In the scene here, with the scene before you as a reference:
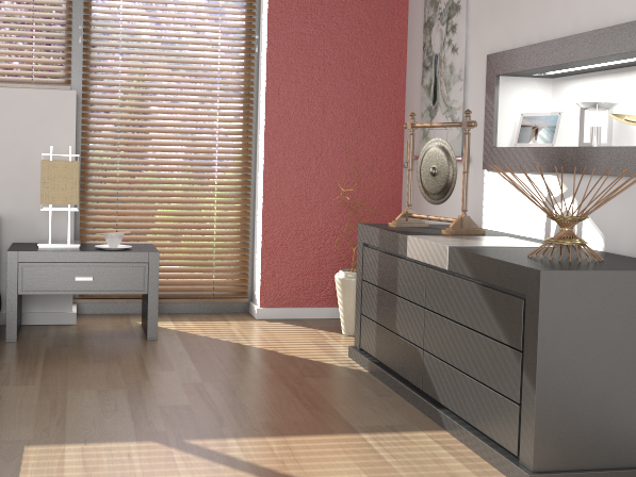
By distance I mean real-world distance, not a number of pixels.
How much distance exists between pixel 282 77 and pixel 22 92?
1368mm

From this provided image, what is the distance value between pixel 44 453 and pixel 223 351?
5.12ft

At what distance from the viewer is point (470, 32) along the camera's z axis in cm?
443

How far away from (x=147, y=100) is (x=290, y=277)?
4.12 feet

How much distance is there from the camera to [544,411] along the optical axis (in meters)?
2.63

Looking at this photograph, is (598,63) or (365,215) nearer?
(598,63)

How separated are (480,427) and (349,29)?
2823 mm

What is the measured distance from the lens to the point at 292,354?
170 inches

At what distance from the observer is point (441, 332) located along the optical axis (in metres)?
3.27

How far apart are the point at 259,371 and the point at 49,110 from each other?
1810mm

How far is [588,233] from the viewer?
3.42 meters

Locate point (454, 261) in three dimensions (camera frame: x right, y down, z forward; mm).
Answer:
(452, 75, 3168)

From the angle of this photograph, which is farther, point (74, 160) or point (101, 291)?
point (74, 160)

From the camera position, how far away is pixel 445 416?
3.18m

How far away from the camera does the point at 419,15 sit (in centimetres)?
508

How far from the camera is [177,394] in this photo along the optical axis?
352 cm

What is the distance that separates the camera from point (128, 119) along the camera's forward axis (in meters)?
5.15

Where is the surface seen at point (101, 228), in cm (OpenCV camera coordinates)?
(-119, -6, 516)

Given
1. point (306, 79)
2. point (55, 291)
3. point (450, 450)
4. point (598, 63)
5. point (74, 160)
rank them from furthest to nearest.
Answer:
1. point (306, 79)
2. point (74, 160)
3. point (55, 291)
4. point (598, 63)
5. point (450, 450)

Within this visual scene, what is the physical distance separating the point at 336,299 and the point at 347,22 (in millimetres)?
1532

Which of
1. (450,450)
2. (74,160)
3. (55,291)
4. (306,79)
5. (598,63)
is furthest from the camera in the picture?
(306,79)

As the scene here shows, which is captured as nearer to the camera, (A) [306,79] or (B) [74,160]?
(B) [74,160]

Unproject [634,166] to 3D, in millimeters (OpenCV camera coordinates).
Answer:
(1028, -235, 3113)
